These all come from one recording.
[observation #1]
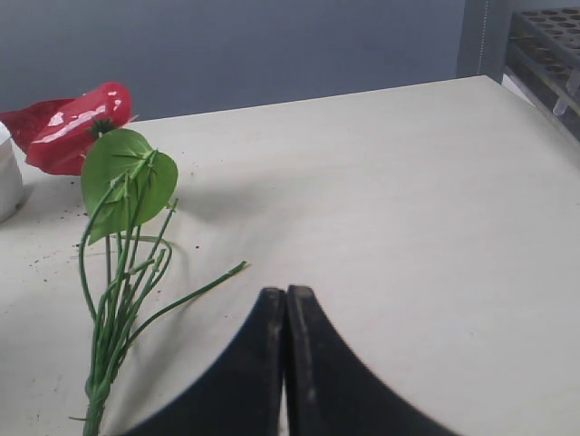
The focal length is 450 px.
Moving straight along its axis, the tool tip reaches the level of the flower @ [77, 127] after 32.6cm.
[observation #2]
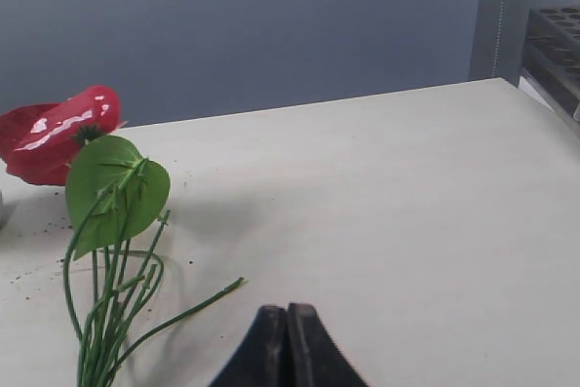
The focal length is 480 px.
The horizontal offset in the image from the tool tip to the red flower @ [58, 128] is 19.5cm to the left.
